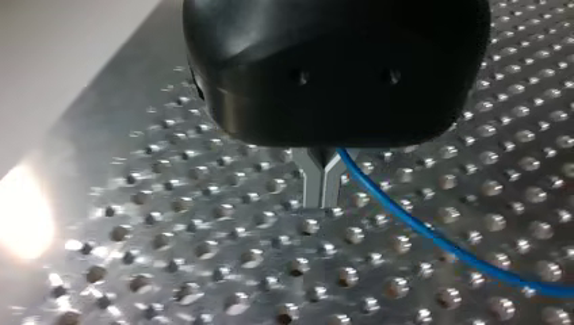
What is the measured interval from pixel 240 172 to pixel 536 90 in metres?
0.181

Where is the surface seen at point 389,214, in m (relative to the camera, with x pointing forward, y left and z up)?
(0.188, -0.045, -0.018)

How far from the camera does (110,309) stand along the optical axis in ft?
0.529

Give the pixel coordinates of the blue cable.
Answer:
(433, 237)

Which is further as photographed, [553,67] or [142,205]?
[553,67]

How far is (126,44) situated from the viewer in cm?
28.1

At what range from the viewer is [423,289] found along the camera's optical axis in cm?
16.5

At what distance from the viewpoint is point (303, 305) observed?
6.35 inches

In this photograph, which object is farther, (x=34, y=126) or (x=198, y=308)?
(x=34, y=126)

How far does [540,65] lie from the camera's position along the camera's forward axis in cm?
25.8

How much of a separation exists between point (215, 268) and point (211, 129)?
0.279 ft

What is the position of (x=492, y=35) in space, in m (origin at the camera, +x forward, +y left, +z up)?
(0.280, -0.136, 0.095)

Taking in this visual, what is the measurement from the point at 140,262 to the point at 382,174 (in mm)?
119

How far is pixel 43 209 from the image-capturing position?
0.193 m

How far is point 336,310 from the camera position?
0.160m

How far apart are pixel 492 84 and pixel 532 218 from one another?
0.316 feet

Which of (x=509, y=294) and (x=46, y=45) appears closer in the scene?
(x=509, y=294)

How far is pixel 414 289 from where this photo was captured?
16.5 cm
